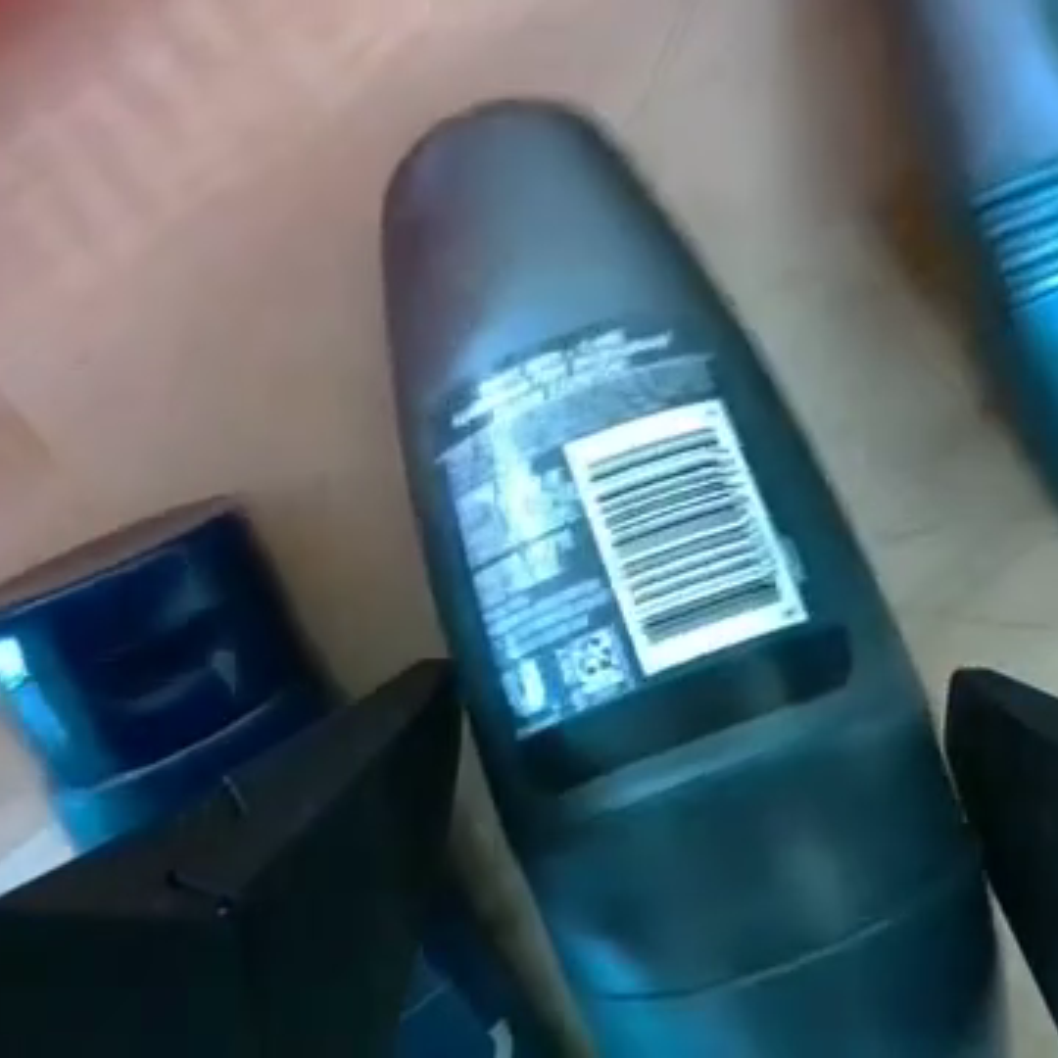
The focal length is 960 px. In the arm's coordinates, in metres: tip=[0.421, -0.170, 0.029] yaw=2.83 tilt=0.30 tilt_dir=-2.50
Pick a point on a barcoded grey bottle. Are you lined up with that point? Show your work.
Barcoded grey bottle: pixel (609, 530)
Where the gripper would land: (708, 704)
Gap right in the picture ≈ -0.014 m
Gap up in the picture ≈ 0.022 m
Picture right, in the arm's axes = (cos(yaw), sin(yaw)) = (cos(2.83), sin(2.83)) = (-0.952, 0.307)
Picture up, in the arm's axes = (-sin(yaw), cos(yaw)) = (-0.307, -0.952)
Move = gap right · picture right + gap up · picture up = -0.014 · (-0.952, 0.307) + 0.022 · (-0.307, -0.952) = (0.007, -0.025) m
Target = tip + move = (0.421, -0.170) + (0.007, -0.025) = (0.428, -0.195) m
Length of the move = √(0.007² + (-0.025)²) = 0.026 m
Lined up (within 0.02 m)? 0.026 ≥ 0.02, so no
